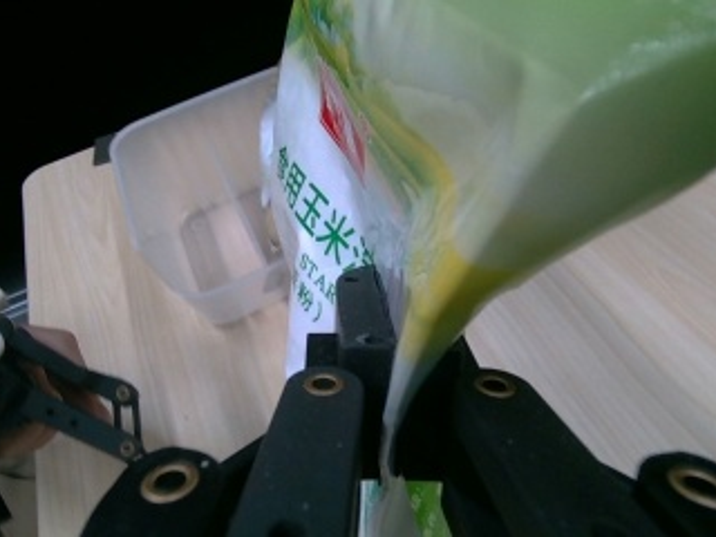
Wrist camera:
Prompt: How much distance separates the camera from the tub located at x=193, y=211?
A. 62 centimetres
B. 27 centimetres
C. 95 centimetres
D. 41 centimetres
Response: D

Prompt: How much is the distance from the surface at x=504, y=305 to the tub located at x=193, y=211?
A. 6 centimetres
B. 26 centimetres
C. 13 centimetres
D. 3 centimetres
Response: B

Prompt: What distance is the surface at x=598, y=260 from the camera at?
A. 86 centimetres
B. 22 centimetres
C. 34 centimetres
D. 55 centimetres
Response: C

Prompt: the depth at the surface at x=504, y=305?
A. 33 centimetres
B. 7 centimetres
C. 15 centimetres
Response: A

